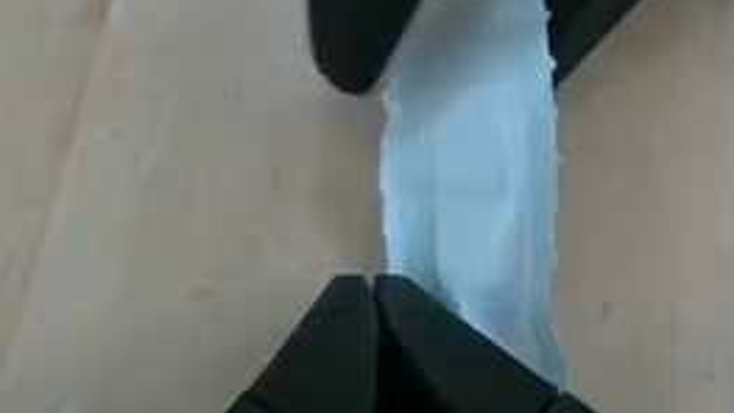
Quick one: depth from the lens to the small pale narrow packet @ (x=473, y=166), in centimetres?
9.4 cm
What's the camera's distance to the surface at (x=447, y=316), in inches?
3.5 in
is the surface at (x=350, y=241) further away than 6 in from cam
no
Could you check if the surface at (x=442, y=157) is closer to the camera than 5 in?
yes
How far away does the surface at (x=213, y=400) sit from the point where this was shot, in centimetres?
8.1 cm
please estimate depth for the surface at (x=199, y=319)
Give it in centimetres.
8.5 cm
